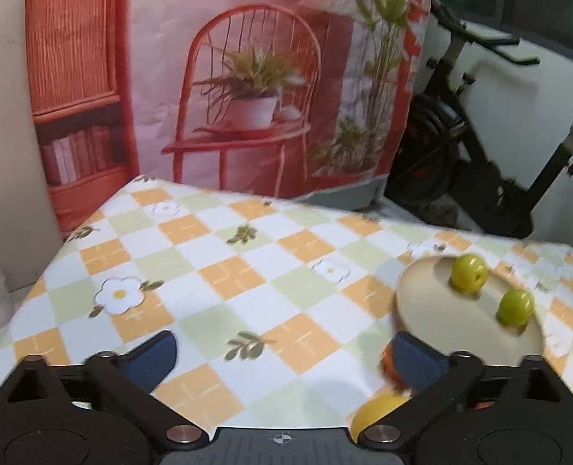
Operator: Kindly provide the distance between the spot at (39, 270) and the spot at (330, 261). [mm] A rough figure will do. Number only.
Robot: 1028
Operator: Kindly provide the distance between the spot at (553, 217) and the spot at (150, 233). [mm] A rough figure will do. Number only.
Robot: 1560
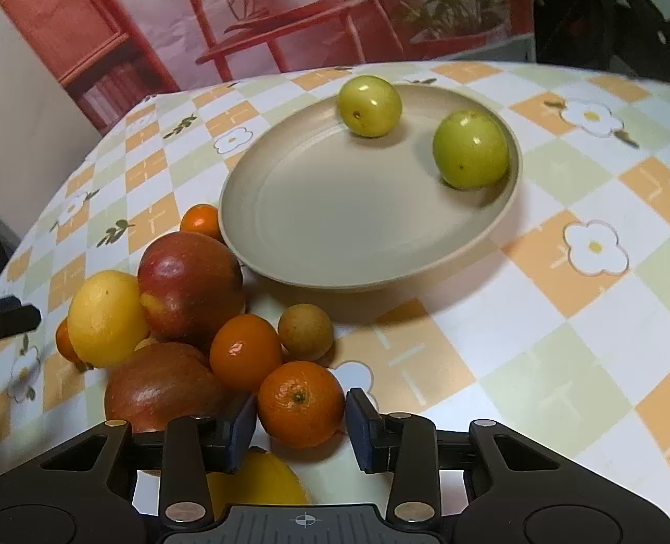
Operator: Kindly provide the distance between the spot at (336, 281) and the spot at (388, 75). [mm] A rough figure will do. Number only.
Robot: 260
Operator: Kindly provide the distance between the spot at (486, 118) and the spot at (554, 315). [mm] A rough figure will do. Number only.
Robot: 113
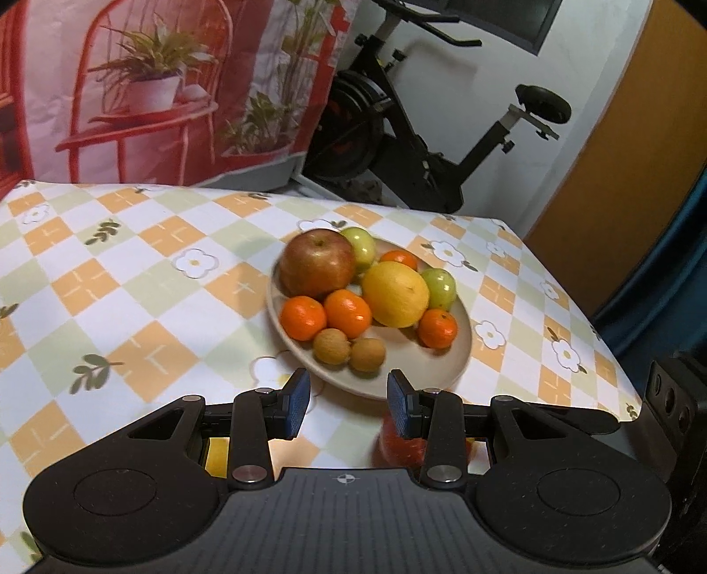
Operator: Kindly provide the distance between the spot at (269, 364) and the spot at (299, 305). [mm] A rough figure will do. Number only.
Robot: 51
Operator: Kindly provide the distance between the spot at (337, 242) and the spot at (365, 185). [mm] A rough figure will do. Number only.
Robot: 1214
